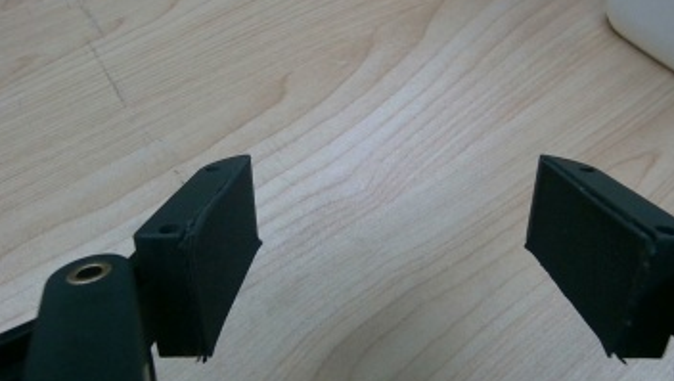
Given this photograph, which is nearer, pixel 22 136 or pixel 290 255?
pixel 290 255

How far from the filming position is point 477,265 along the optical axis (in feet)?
0.48

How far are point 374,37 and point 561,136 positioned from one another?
104 mm

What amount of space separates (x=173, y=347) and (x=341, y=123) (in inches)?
4.86

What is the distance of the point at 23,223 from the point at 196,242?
5.29 inches

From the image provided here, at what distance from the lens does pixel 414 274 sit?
0.14 meters

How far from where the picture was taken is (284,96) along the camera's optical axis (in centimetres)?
19.4

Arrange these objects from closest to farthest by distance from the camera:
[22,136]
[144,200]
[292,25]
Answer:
[144,200] → [22,136] → [292,25]

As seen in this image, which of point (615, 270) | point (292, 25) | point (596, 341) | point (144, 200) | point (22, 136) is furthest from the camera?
point (292, 25)

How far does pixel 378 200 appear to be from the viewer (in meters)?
0.16

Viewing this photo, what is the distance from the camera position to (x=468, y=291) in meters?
0.14

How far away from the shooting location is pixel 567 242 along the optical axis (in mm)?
89

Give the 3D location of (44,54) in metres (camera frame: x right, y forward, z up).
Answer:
(-0.151, 0.220, 0.070)

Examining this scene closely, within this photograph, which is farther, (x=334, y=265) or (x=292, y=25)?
(x=292, y=25)

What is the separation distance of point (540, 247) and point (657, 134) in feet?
0.38

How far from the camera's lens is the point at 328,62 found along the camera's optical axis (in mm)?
204

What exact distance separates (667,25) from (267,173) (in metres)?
0.19

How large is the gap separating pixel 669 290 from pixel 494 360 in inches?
2.79

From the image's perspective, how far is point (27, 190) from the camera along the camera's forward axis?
0.17 m

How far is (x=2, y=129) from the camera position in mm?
195

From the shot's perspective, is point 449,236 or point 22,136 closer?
point 449,236

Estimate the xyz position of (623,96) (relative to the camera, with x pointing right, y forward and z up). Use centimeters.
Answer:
(13.1, 18.0, 4.3)

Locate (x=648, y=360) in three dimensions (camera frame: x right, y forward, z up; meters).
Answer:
(0.097, 0.125, -0.053)
